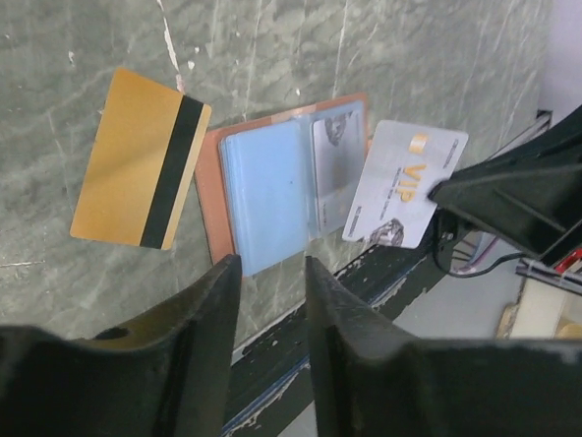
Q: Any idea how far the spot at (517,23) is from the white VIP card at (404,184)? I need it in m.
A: 0.393 m
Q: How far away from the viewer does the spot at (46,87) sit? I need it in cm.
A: 16.4 cm
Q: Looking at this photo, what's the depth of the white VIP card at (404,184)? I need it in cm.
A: 23.4 cm
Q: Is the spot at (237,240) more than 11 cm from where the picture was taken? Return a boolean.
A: true
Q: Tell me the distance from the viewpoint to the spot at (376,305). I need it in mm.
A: 404 mm
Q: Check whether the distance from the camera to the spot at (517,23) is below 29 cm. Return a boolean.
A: false
